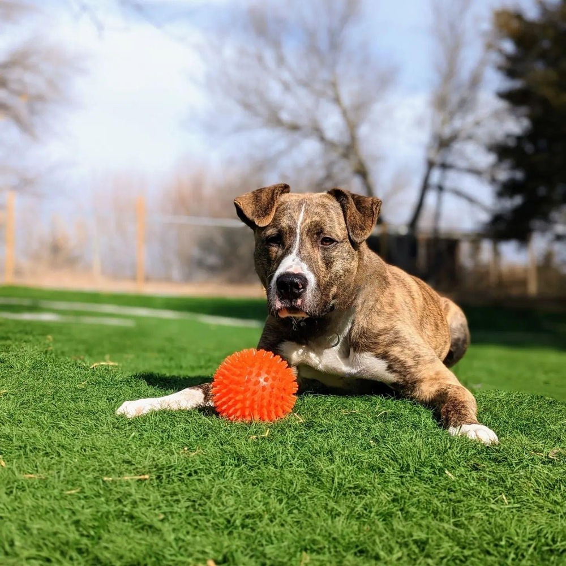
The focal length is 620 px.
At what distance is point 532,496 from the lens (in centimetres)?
266

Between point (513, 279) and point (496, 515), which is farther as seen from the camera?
point (513, 279)

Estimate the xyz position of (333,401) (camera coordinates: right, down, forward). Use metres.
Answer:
(0.32, 0.76, 4.01)

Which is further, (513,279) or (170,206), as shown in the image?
(170,206)

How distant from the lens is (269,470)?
2705 millimetres

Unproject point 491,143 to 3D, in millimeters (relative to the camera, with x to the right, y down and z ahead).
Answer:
(8502, -5687, 25281)

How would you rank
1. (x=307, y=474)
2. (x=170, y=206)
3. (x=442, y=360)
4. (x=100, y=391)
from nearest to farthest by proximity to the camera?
1. (x=307, y=474)
2. (x=100, y=391)
3. (x=442, y=360)
4. (x=170, y=206)

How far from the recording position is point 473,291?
24.3 meters

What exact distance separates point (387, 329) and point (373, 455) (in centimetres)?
135

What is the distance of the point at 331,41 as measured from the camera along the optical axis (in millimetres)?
27531

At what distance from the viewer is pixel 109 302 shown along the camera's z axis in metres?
16.8

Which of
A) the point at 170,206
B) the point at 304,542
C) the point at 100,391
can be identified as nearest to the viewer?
the point at 304,542

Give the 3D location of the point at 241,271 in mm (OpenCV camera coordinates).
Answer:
(-1628, -438, 24609)

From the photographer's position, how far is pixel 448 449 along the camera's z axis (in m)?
3.03

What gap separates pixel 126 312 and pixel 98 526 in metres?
12.5

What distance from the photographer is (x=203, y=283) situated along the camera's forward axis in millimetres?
23828

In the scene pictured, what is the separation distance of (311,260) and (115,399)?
58.4 inches

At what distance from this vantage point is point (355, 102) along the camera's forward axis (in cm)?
2784

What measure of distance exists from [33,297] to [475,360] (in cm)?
1155

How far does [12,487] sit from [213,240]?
21.6 metres

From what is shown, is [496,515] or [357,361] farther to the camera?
[357,361]

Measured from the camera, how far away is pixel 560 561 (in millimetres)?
2186

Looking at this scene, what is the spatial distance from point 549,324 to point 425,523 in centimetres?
1695
